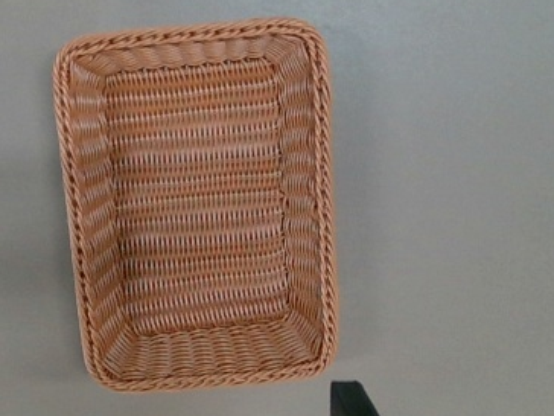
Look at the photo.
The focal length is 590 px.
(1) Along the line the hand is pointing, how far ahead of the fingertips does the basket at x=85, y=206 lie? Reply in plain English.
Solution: 39.4 cm.
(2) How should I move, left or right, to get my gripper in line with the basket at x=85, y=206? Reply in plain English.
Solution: Left, no doubt.
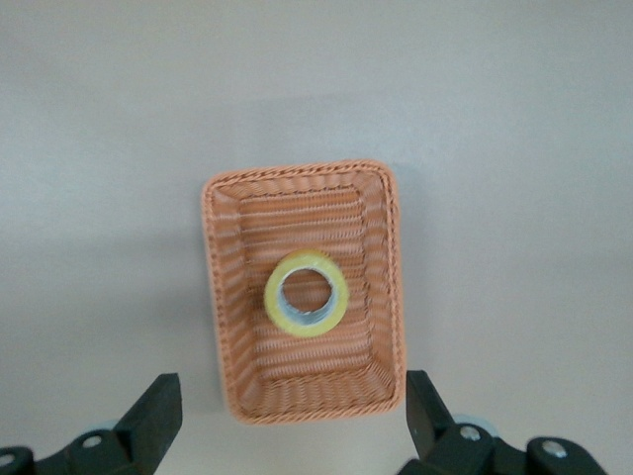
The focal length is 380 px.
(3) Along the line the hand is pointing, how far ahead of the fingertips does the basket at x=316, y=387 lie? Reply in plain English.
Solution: 37.0 cm.
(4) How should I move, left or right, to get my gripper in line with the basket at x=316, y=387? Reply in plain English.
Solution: Right, no doubt.
